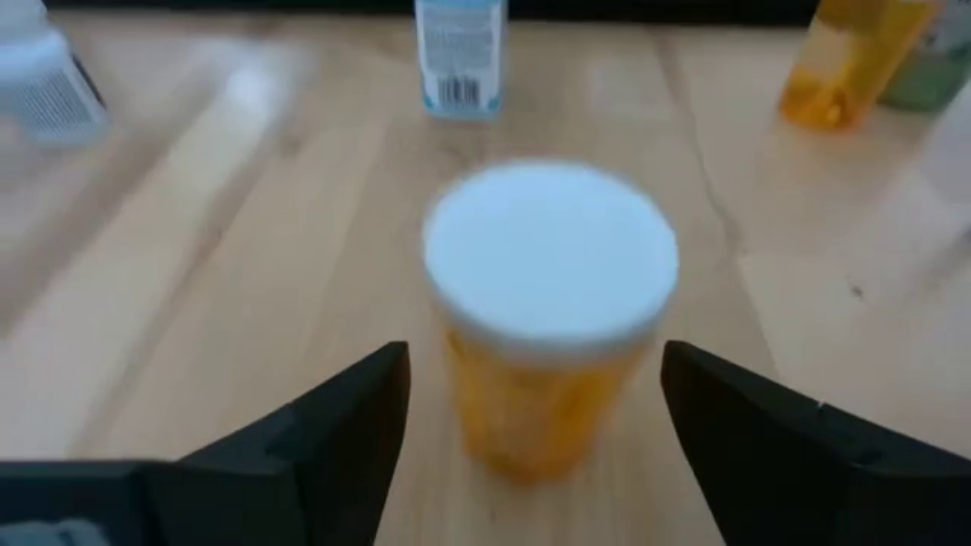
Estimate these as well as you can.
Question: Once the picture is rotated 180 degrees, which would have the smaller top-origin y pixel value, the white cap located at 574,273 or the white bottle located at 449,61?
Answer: the white cap

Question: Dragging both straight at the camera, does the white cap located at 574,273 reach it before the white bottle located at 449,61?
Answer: yes

